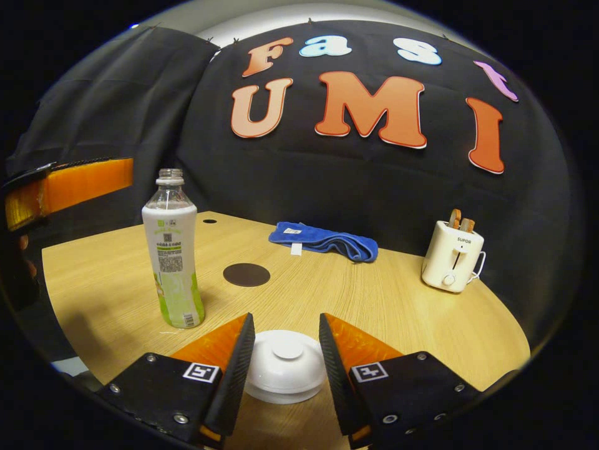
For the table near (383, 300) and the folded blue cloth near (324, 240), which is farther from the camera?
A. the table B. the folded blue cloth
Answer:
B. the folded blue cloth
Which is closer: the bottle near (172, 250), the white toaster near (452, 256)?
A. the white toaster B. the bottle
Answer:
B. the bottle
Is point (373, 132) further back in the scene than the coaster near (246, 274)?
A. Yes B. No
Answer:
A. Yes
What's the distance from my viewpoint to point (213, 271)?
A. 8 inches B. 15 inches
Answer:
B. 15 inches
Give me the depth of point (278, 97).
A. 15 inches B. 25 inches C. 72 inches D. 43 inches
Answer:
B. 25 inches
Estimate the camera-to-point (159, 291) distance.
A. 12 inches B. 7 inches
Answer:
B. 7 inches
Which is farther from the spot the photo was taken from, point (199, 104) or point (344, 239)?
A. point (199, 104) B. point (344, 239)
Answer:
A. point (199, 104)
